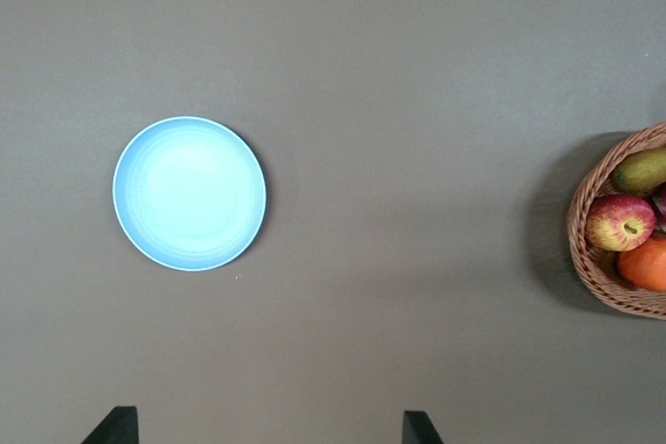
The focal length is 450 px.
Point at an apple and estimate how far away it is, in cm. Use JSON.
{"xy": [620, 222], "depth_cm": 54.0}
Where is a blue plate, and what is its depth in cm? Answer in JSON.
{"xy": [190, 193], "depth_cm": 59.7}
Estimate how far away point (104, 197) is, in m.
0.603
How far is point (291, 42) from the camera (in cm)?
56.2
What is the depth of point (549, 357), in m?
0.657
